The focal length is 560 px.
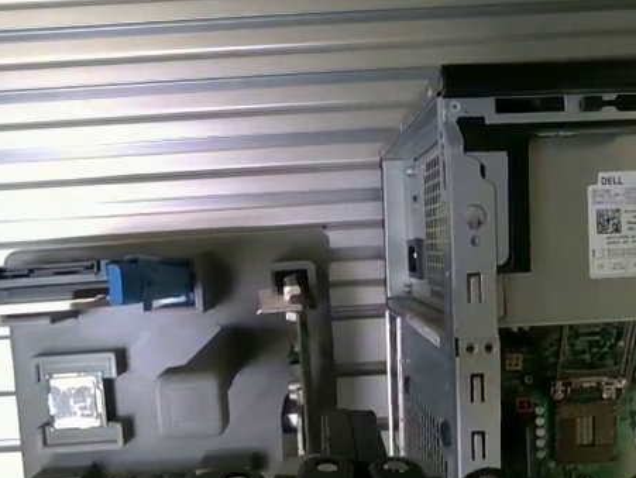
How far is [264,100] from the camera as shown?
37.9 centimetres

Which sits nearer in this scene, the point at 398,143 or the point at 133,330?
the point at 398,143

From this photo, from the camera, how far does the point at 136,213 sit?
376 mm

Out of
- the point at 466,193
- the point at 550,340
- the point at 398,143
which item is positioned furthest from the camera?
the point at 550,340

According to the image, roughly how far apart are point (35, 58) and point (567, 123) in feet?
1.101

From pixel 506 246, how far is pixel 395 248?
0.159 metres

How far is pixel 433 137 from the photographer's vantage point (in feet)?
0.925

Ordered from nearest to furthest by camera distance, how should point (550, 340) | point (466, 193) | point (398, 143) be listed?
1. point (466, 193)
2. point (398, 143)
3. point (550, 340)

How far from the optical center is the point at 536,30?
15.11 inches

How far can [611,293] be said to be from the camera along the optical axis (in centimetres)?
22.6

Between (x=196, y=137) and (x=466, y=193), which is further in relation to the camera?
(x=196, y=137)

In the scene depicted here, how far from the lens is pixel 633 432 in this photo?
0.368 meters

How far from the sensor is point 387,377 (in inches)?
14.66

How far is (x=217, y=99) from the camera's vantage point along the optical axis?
0.379 m

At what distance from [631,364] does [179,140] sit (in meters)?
0.333

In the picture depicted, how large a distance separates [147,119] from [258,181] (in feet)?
0.281

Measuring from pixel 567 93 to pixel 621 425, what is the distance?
0.261 m

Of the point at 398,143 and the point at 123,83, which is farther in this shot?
the point at 123,83

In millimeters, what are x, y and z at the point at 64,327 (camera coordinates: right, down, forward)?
(-169, 59, 364)

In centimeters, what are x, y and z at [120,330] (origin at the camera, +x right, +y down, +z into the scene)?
(-13.2, 6.1, 36.6)

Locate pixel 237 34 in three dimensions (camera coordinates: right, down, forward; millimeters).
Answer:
(-54, -136, 380)

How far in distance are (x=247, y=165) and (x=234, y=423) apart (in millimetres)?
174

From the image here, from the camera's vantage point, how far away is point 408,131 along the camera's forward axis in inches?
11.28
